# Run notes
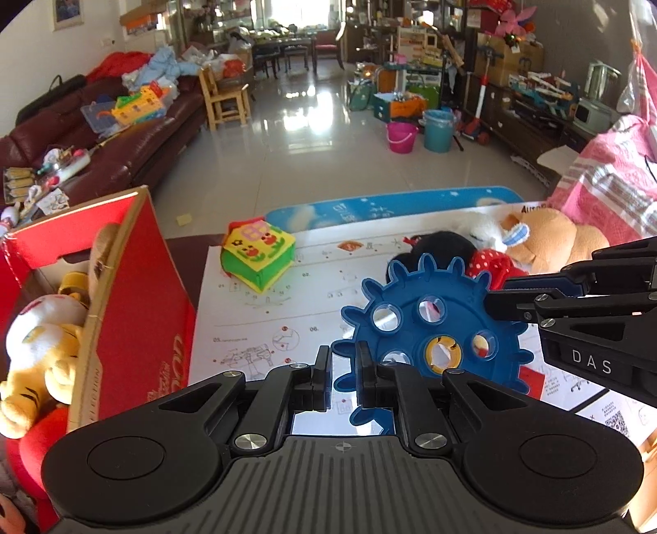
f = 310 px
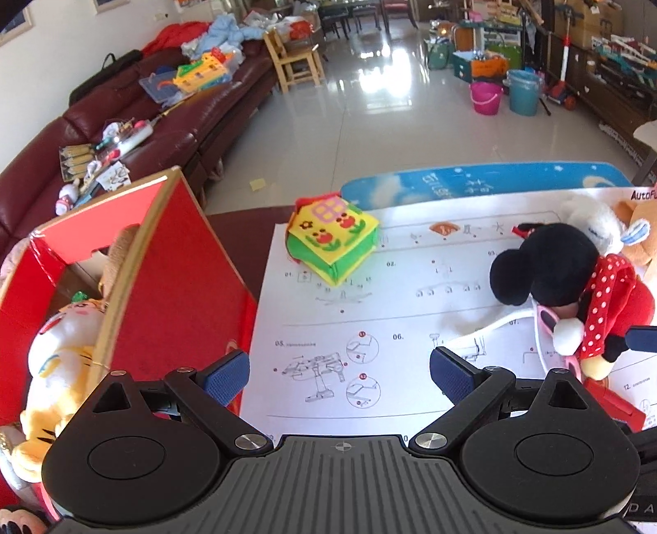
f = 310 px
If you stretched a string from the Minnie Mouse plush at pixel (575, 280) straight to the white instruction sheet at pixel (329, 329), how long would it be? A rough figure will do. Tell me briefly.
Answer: roughly 27 cm
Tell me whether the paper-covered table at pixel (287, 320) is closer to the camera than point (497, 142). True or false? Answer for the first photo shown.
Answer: True.
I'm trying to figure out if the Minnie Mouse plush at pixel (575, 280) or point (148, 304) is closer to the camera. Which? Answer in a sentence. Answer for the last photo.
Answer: The closer one is point (148, 304).
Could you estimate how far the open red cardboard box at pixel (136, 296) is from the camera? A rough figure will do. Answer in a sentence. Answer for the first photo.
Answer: The open red cardboard box at pixel (136, 296) sits about 24 cm away.
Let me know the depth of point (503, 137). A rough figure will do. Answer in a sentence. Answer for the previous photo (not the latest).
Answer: The depth is 175 cm.
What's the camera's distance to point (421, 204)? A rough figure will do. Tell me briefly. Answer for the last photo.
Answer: 42 cm from the camera.
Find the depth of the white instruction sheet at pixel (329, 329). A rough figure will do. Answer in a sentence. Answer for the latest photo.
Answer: That's 35 cm.
